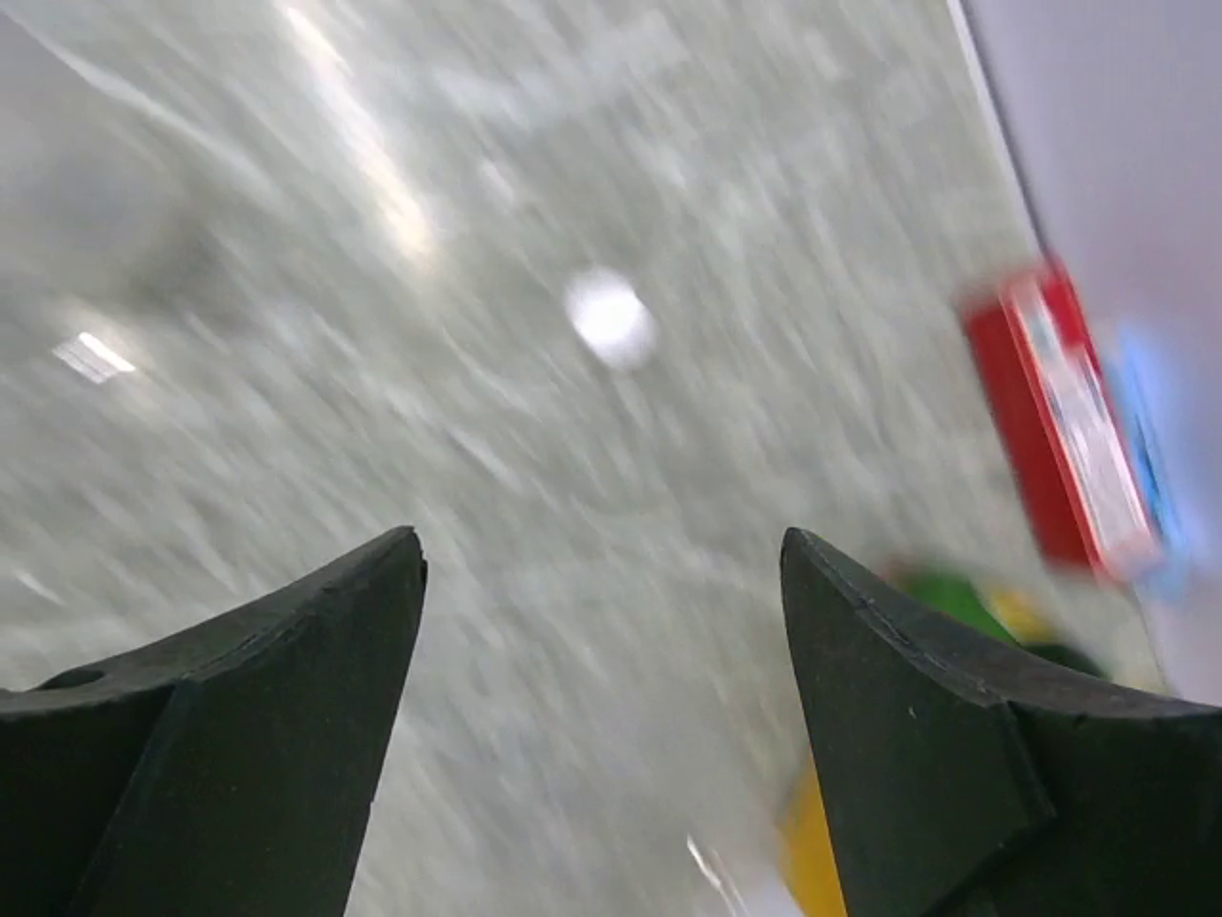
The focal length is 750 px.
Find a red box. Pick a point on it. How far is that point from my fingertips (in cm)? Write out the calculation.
Where the fingertips would meet: pixel (598, 547), depth ≈ 14.9 cm
Red box: pixel (1037, 362), depth ≈ 42.2 cm
Forward = object depth - fingertip depth = 42.2 - 14.9 = 27.3 cm
Right of the fingertips ≈ 23.9 cm
Down from the fingertips ≈ -7.0 cm
Straight-line distance = √(forward² + right² + down²) = √(27.3² + 23.9² + (-7.0)²) = 37.0 cm
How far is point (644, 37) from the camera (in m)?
0.393
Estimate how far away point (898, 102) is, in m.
0.430
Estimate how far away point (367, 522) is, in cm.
38.3
